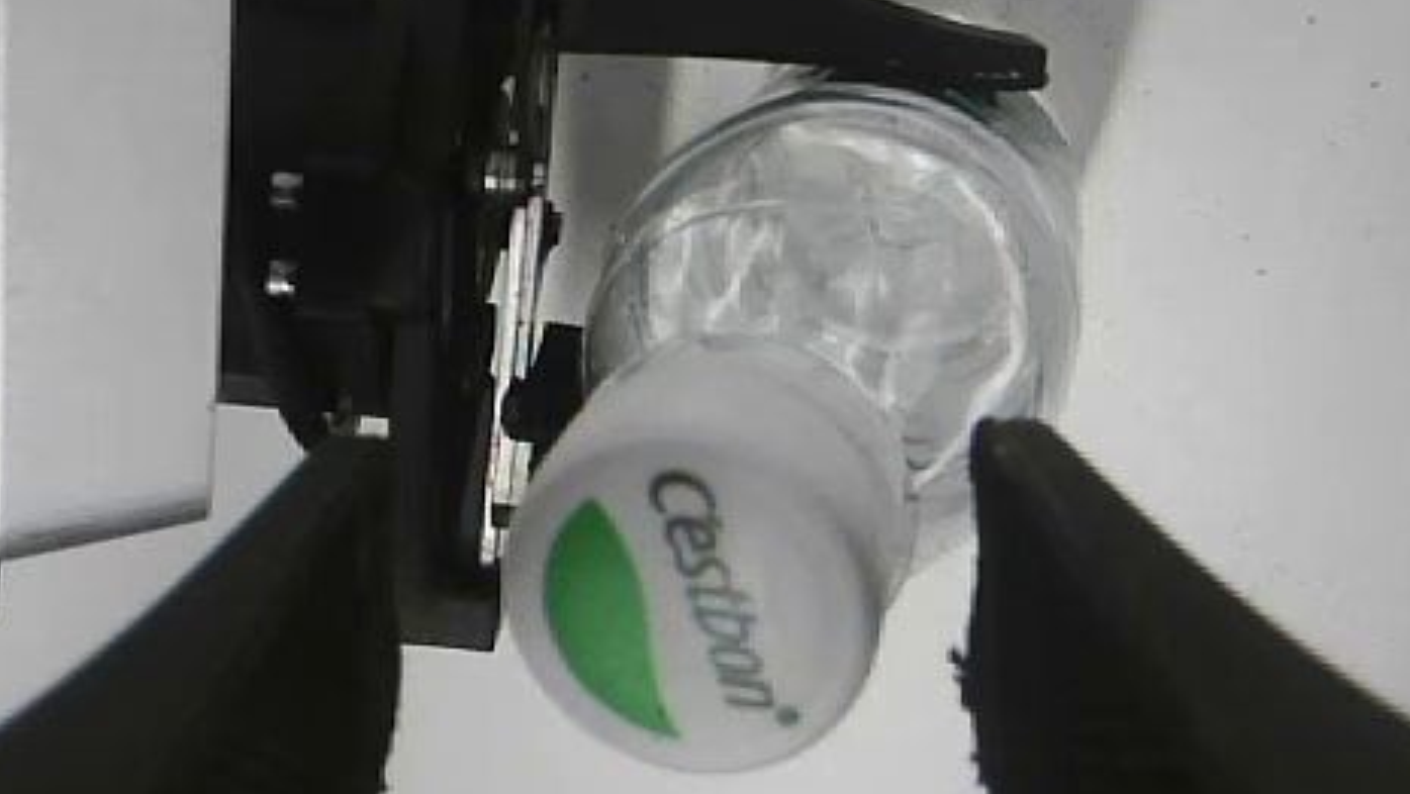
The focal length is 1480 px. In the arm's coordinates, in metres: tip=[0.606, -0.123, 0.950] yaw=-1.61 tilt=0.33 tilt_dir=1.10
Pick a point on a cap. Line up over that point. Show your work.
Cap: pixel (698, 598)
Spot straight below the gripper: (684, 546)
Error right in the picture ~ 0.002 m
Error up in the picture ~ -0.002 m
Picture right, in the arm's axes = (cos(yaw), sin(yaw)) = (cos(-1.61), sin(-1.61)) = (-0.039, -0.999)
Picture up, in the arm's axes = (-sin(yaw), cos(yaw)) = (0.999, -0.039)
Move = error right * picture right + error up * picture up = 0.002 * (-0.039, -0.999) + (-0.002) * (0.999, -0.039) = (-0.002, -0.002) m
Goal = tip + move = (0.606, -0.123) + (-0.002, -0.002) = (0.604, -0.125) m
Length of the move = sqrt((-0.002)**2 + (-0.002)**2) = 0.003 m
Lined up already (within 0.02 m)? 0.003 < 0.02, so yes
